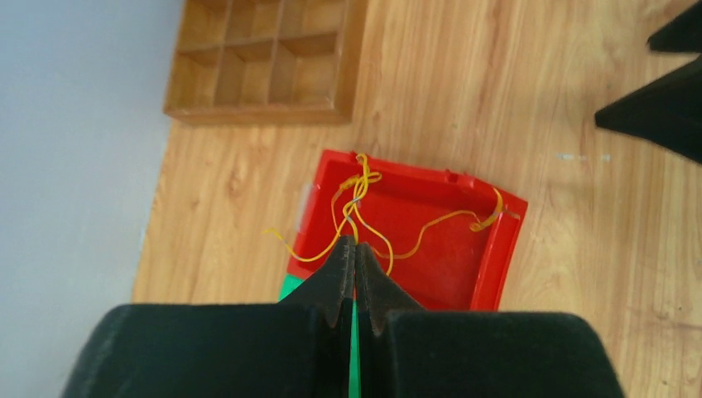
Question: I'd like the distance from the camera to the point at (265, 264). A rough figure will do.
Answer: Close to 43 centimeters.

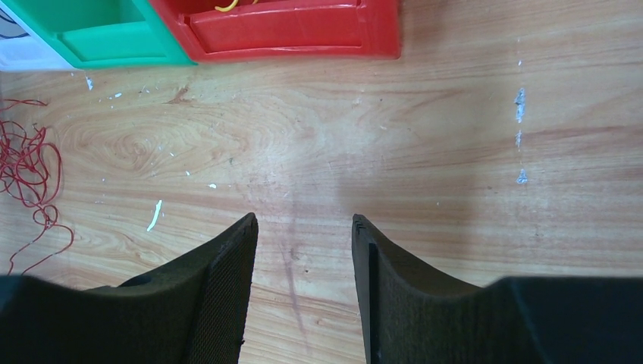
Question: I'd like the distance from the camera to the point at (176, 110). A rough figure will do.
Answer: Close to 24 centimeters.

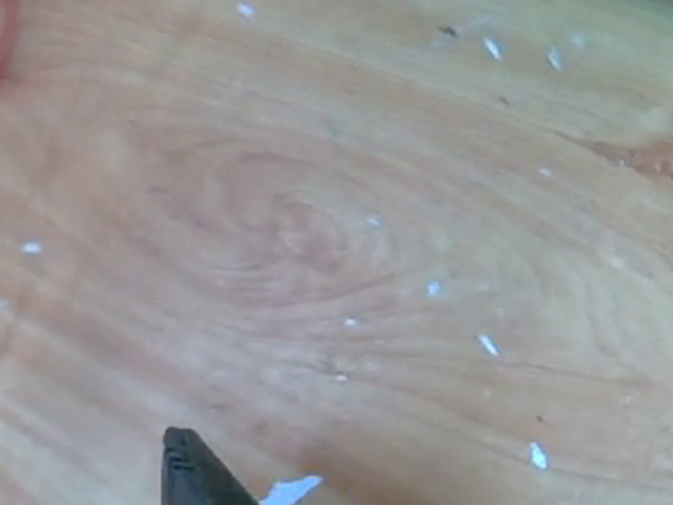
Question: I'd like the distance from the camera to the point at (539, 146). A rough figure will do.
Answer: Close to 19 centimeters.

